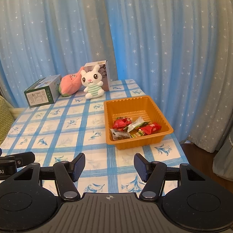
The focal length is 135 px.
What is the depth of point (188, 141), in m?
1.307
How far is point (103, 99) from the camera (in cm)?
73.9
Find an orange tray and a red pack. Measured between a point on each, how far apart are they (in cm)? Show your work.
Orange tray: at (162, 117), depth ≈ 44.8 cm
Red pack: at (151, 129), depth ≈ 44.2 cm
Gap in the image plane ≈ 6.1 cm
Depth gap = 44.8 − 44.2 = 0.6 cm
Straight-line distance = √(gap in the image plane² + depth gap²) = √(6.1² + 0.6²) = 6.1 cm
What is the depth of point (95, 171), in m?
0.386
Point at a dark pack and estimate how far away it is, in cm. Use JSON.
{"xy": [119, 135], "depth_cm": 42.3}
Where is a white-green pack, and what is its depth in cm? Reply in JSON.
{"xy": [136, 123], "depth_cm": 50.1}
